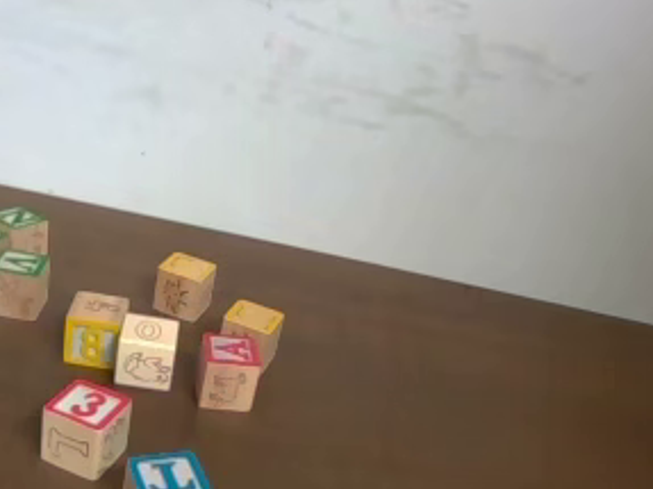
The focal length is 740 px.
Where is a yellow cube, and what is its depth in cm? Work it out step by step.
Pixel: (96, 312)
Edges: (84, 364), (102, 295)
Apparent size = √((102 - 84)² + (364 - 295)²) = 71 px
Real size ≈ 4.0 cm
Depth = focal length · real size / apparent size = 740 · 4.0 / 71 = 41.7 cm
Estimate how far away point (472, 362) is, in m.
0.523
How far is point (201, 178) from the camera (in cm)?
60.0
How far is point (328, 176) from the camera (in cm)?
59.7
